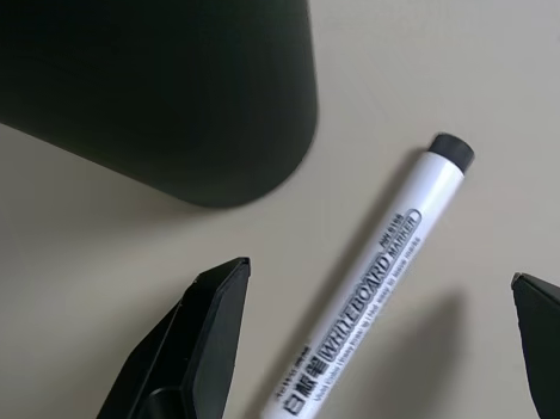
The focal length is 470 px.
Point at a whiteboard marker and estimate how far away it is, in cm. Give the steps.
Location: (362, 328)
Opposite edges: (331, 300), (371, 324)
Apparent size = sqrt((371 - 331)^2 + (324 - 300)^2) = 47 px
Actual size: about 1.4 cm
Depth = focal length * actual size / apparent size = 470 * 1.4 / 47 = 14.0 cm
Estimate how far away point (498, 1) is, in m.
0.161
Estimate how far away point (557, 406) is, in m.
0.098
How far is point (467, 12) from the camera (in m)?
0.162
